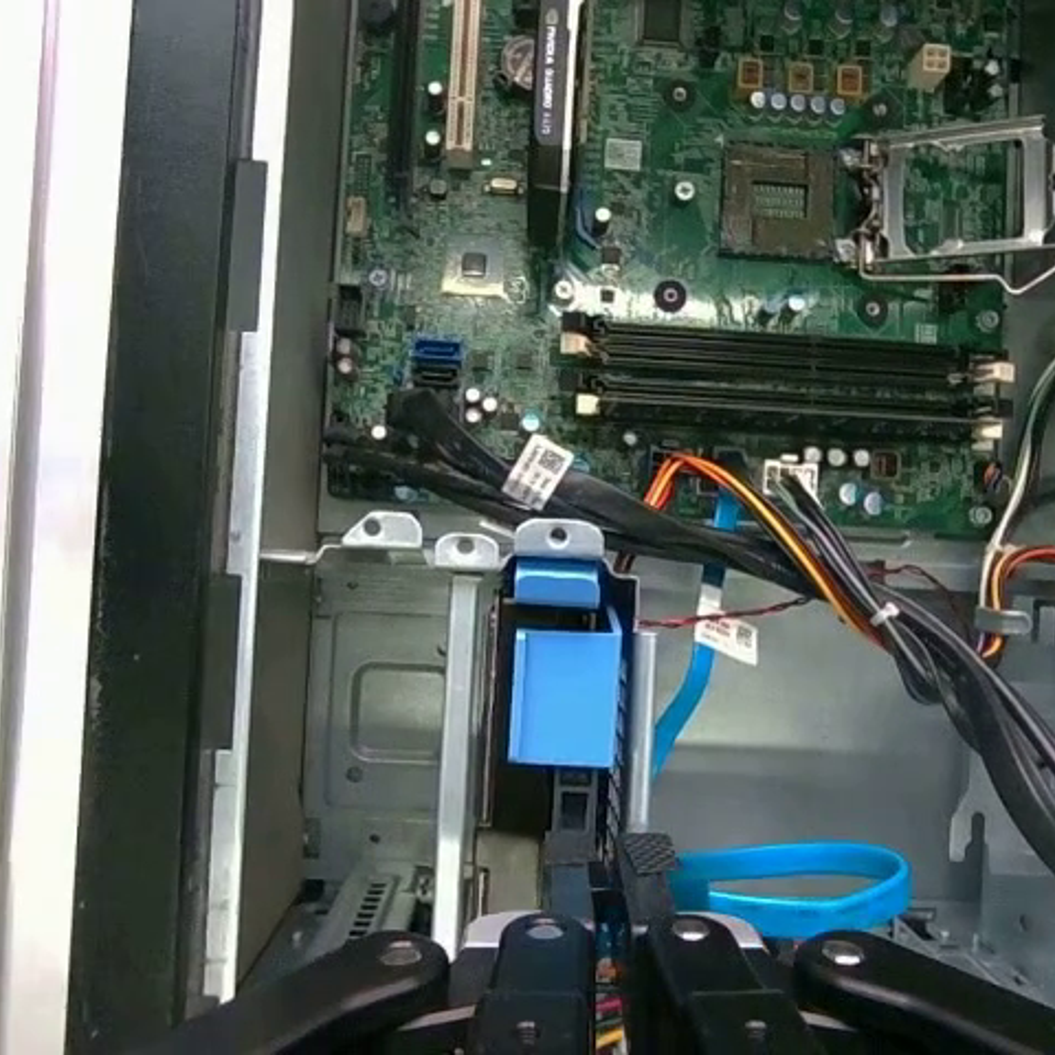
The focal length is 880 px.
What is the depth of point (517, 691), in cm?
16.8
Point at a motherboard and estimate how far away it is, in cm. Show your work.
Position in the image: (607, 198)
Endpoints: (338, 264), (966, 269)
Span in the image = sqrt((966 - 338)^2 + (269 - 264)^2) = 628 px
True span: about 22.4 cm
Distance from the camera = focal length * true span / span in the image = 880 * 22.4 / 628 = 31.4 cm
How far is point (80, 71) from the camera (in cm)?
33.0
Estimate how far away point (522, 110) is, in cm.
31.4
